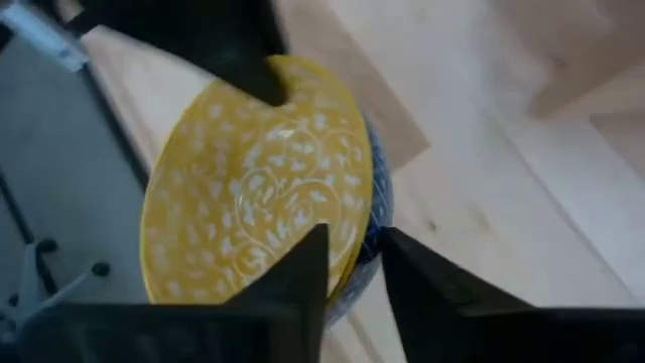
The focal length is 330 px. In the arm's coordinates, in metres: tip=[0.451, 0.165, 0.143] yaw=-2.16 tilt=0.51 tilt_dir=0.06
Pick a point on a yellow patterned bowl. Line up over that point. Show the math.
Yellow patterned bowl: pixel (263, 172)
Where the gripper would land: (360, 239)
Offset right in the image ≈ -0.045 m
Offset up in the image ≈ 0.024 m
Image right, in the arm's axes = (cos(yaw), sin(yaw)) = (cos(-2.16), sin(-2.16)) = (-0.556, -0.831)
Image up, in the arm's axes = (-sin(yaw), cos(yaw)) = (0.831, -0.556)
Move = offset right * image right + offset up * image up = -0.045 * (-0.556, -0.831) + 0.024 * (0.831, -0.556) = (0.045, 0.024) m
Goal = tip + move = (0.451, 0.165) + (0.045, 0.024) = (0.496, 0.189) m
Distance to move = sqrt(0.045^2 + 0.024^2) = 0.051 m
Lined up to begin with (within 0.02 m)? 0.051 >= 0.02, so no
